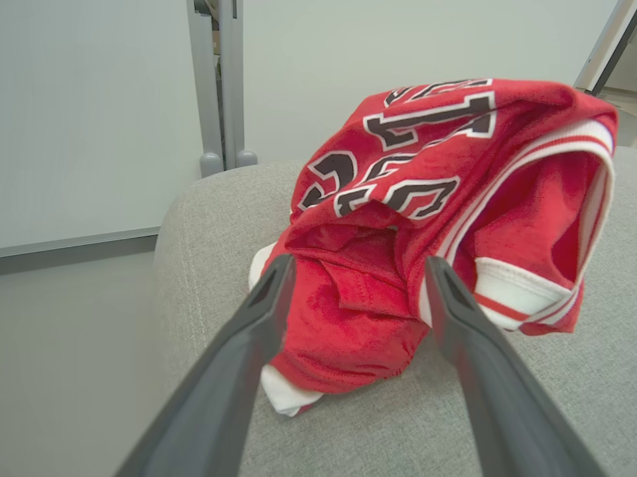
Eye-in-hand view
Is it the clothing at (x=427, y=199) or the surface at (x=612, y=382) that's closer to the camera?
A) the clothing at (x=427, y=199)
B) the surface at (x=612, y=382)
A
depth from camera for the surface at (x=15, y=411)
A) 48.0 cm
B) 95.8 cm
A
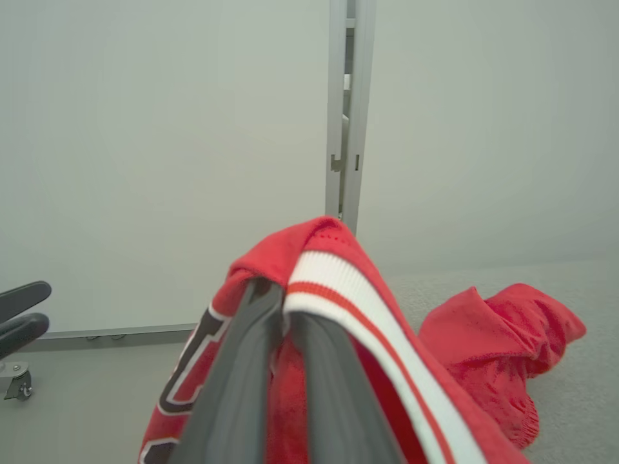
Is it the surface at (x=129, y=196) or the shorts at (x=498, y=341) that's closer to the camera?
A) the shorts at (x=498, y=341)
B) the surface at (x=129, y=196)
A
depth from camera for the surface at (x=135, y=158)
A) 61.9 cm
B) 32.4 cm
A
